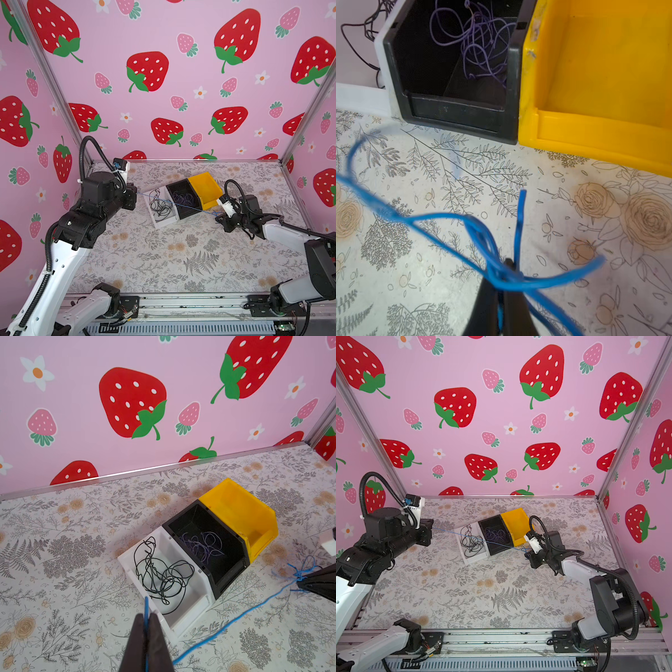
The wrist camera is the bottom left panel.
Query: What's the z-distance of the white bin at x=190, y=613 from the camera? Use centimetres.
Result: 37.8cm from the camera.
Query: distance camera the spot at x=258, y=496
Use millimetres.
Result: Roughly 636mm from the viewpoint.
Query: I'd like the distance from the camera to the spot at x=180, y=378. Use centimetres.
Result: Roughly 51.8cm from the viewpoint.
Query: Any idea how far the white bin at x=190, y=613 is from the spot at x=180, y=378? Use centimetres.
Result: I'd say 51.8cm.
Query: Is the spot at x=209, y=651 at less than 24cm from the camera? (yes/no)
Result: no
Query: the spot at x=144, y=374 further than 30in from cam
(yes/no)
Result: no
